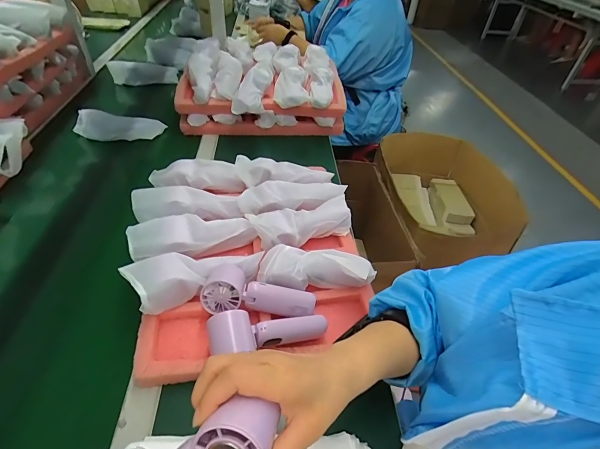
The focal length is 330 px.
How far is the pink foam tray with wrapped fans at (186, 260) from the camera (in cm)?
55.4
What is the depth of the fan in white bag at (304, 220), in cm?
57.5
